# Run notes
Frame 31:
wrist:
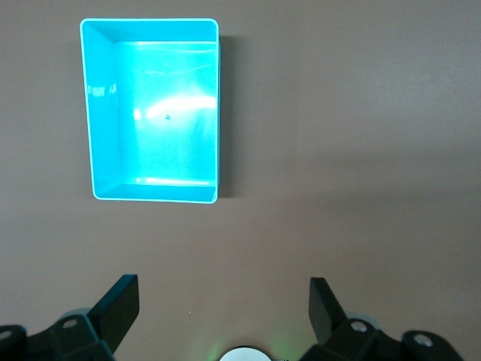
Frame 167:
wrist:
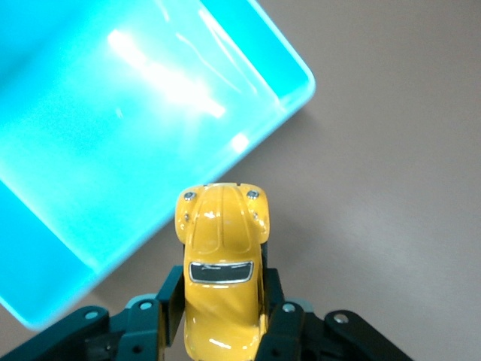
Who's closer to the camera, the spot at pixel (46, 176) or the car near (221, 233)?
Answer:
The car near (221, 233)
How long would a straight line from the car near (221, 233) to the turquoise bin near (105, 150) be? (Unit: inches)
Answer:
~9.6 in
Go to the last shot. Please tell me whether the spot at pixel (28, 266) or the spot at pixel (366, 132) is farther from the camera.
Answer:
The spot at pixel (366, 132)
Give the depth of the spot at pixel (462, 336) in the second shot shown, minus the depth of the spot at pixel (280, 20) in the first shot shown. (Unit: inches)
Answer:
-7.8 in
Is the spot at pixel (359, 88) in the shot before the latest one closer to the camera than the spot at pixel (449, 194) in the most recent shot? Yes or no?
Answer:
No
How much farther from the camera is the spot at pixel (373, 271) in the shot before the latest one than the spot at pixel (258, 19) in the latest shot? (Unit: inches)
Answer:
16.6 in
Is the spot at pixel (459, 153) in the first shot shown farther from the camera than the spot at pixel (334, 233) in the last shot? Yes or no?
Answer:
Yes
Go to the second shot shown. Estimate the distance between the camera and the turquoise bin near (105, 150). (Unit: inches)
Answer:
~12.9 in
